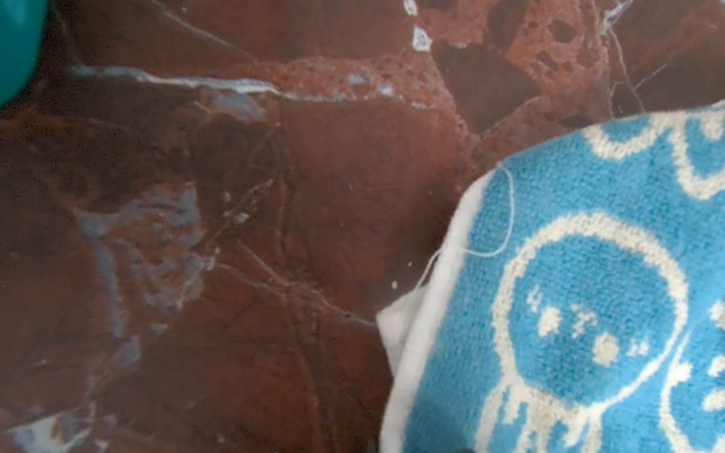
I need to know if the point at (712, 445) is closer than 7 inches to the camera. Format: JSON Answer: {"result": true}
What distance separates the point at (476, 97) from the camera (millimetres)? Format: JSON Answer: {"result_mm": 112}
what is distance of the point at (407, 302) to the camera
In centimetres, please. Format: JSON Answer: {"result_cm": 10.2}
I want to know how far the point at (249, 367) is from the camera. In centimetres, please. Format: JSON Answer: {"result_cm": 9.7}
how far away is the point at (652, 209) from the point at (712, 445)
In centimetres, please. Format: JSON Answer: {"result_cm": 6.6}
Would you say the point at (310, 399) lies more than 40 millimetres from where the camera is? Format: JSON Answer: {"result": true}
